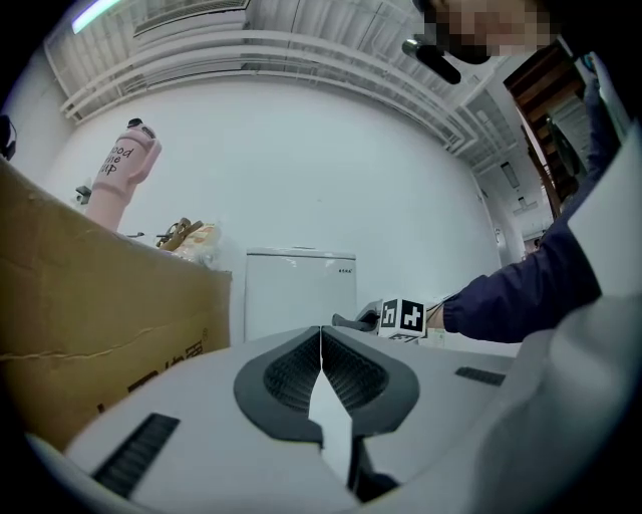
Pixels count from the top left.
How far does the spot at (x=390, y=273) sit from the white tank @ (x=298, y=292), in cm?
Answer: 58.8 cm
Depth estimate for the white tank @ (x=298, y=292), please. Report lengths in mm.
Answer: 432 mm
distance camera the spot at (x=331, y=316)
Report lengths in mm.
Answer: 442 mm
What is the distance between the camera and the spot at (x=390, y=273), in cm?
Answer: 80.1 cm
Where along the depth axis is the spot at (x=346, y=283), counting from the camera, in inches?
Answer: 18.9 in
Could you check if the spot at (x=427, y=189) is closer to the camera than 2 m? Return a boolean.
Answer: True
